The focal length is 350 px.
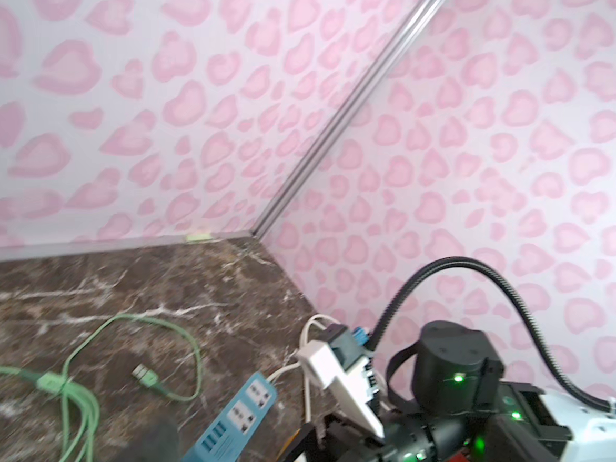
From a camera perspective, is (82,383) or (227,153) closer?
(82,383)

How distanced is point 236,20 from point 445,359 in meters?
0.482

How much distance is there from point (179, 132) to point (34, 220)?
0.221m

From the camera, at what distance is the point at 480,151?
0.739 meters

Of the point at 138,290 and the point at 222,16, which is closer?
the point at 222,16

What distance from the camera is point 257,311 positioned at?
2.326 feet

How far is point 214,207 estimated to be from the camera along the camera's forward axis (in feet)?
2.553

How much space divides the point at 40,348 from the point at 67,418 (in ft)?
0.279

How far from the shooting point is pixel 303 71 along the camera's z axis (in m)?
0.671

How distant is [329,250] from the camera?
0.926 meters

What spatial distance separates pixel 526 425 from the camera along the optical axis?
0.310 metres

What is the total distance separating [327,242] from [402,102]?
0.369 meters

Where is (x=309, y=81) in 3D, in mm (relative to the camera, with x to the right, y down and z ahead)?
(4, -278, 707)

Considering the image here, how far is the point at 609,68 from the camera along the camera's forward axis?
0.621 m

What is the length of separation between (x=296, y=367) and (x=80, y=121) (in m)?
0.494

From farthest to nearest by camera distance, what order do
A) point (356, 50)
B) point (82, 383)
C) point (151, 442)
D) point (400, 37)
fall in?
point (400, 37) > point (356, 50) > point (82, 383) > point (151, 442)

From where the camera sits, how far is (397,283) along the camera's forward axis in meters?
0.852

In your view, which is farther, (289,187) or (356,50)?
(289,187)

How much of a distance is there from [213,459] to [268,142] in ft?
1.785

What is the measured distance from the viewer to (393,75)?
0.814m

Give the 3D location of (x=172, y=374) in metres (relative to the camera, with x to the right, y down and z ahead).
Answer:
(-0.182, 0.183, 0.493)

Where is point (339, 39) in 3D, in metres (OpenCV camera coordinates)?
(0.062, -0.343, 0.676)

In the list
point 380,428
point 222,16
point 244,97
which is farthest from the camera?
point 244,97
